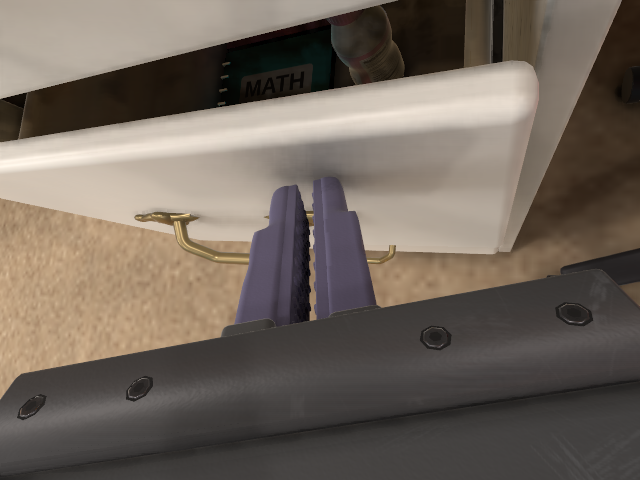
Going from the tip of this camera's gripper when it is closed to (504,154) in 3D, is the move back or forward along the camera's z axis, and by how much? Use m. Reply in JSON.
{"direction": "back", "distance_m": 0.043}

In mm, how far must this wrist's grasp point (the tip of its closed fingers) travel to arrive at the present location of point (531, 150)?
130

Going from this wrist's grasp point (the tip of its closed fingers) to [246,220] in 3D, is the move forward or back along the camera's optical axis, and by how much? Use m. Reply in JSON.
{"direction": "forward", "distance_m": 0.111}

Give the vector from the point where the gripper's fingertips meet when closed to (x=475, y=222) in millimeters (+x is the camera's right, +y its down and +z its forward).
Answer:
(90, 5, 56)

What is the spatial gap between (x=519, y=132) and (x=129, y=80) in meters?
0.332

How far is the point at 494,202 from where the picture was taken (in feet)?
0.534

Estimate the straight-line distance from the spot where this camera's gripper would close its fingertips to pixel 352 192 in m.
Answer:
0.023

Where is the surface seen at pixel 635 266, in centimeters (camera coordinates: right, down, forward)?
(38.9, 3.3, 46.0)

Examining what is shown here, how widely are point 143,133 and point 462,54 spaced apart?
11.73 inches

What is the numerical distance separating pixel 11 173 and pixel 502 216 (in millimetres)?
242

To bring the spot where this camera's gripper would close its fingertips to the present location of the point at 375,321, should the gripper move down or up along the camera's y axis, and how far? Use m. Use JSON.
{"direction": "down", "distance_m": 0.029}

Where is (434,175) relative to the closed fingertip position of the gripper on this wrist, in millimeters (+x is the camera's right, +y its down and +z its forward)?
(44, -8, -19)

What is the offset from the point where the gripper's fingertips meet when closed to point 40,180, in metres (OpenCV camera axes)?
(-0.138, -0.015, 0.037)

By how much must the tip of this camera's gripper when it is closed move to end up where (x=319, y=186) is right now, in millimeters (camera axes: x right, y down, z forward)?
(3, -5, -12)

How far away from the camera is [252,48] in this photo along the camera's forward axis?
1.362 feet

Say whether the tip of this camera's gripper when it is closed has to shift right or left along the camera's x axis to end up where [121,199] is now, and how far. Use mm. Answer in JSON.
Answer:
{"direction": "left", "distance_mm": 114}

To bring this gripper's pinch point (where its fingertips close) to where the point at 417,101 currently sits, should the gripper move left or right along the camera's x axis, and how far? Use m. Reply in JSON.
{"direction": "right", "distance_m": 0.028}

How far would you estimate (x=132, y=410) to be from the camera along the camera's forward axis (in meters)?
0.061

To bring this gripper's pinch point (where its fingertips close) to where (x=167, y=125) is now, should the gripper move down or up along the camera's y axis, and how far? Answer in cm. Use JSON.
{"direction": "up", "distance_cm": 2.5}

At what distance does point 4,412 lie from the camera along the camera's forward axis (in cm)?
6.7
